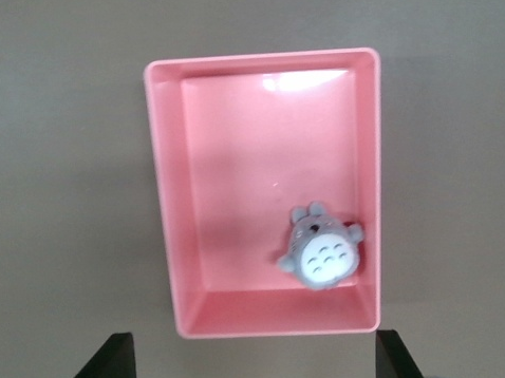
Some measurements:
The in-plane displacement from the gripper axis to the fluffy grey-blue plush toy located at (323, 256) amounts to 6.4 centimeters right and 5.8 centimeters down.
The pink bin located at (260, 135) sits 38.8 centimeters from the gripper's fingertips.
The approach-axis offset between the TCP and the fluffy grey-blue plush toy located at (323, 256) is 32.3 centimeters.
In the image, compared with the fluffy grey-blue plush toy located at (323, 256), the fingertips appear lower.
